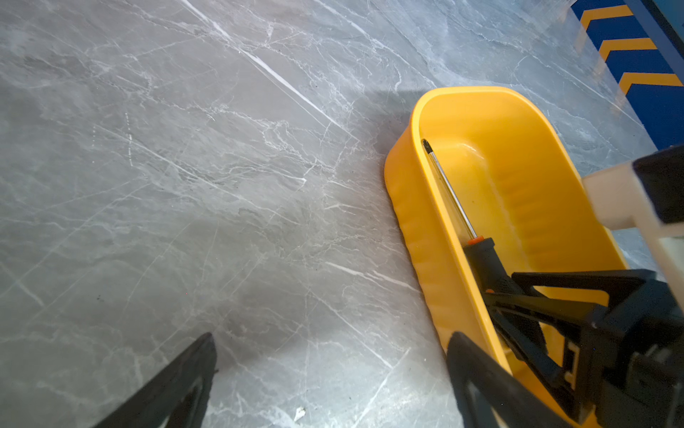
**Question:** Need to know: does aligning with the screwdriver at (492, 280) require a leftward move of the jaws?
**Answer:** nope

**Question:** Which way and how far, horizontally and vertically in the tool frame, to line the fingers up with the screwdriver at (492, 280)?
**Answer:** right: 14.1 centimeters, down: 6.0 centimeters

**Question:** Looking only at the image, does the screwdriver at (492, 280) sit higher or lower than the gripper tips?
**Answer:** higher

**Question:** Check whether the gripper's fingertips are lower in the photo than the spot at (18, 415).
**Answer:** nope

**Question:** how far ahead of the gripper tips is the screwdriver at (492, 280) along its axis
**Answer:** 10.2 centimeters

